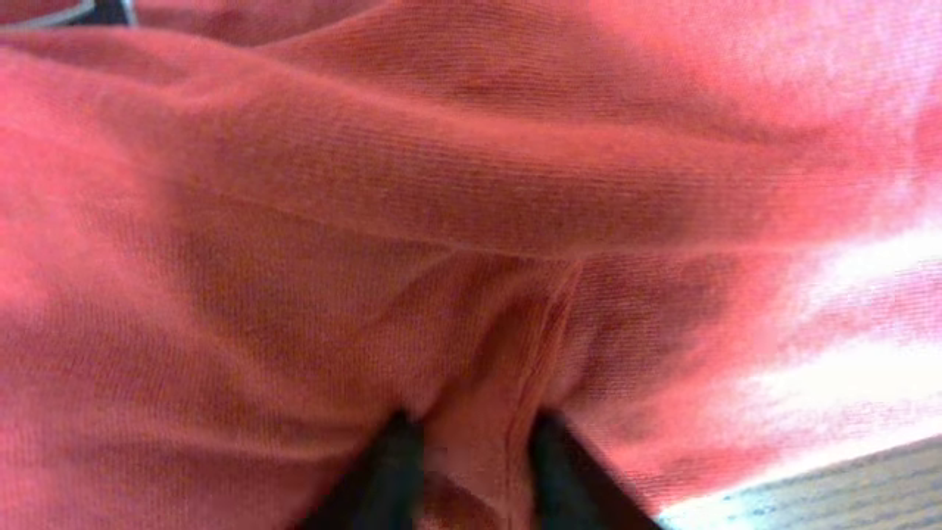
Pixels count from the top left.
**Question:** What depth would a depth sensor at the camera report for the red cloth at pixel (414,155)?
**Answer:** The camera is 3.1 in from the red cloth.

**Question:** How far must the arm move sideways so the gripper is aligned with the red cloth?
**Answer:** About 0.4 in to the left, I think.

